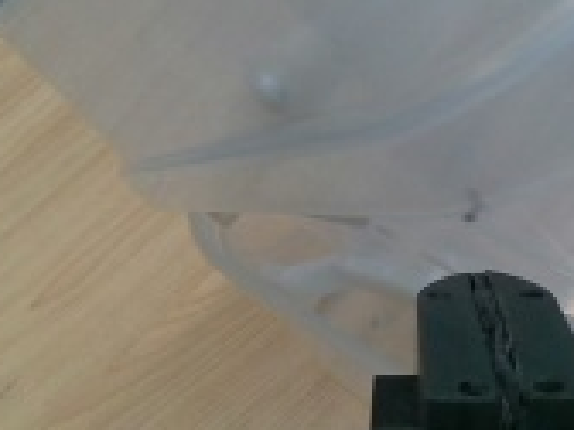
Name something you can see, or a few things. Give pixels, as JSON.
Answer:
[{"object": "raised lid", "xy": [360, 39]}]

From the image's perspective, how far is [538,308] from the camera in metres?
0.104

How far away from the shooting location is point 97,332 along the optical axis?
1.088 feet

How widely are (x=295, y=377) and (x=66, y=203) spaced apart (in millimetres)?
155

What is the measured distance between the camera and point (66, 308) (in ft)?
1.129

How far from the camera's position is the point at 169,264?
340mm

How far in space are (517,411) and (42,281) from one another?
30.9 centimetres

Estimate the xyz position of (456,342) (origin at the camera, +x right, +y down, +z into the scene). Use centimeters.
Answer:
(2.2, 1.6, 9.1)

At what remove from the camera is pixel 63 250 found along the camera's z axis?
1.189 ft

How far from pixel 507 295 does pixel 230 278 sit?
0.662 ft

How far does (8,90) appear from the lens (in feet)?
1.427

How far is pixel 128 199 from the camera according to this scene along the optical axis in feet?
1.206

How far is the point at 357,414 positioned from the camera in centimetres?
27.5

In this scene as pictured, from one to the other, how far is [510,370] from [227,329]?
0.235 metres

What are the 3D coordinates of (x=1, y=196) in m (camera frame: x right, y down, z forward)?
(-0.139, -0.008, 0.393)
